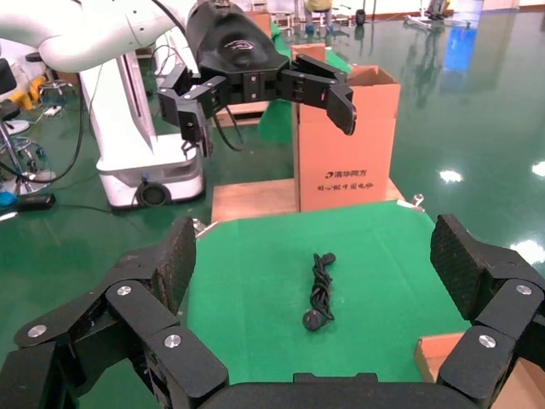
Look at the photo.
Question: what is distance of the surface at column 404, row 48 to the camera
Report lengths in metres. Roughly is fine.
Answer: ~4.9 metres

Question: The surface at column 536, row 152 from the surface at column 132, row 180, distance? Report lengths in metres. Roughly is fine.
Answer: ~2.6 metres

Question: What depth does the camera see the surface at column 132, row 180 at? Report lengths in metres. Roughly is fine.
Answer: ~2.1 metres

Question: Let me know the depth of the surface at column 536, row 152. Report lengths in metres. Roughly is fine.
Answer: ~2.4 metres

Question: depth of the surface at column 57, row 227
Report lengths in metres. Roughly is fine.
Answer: ~2.1 metres

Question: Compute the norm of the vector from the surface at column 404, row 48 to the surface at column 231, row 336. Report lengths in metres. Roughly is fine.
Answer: ~5.1 metres

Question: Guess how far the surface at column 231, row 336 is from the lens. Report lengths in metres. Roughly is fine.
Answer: ~0.7 metres

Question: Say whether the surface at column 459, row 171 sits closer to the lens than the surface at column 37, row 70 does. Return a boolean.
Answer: True

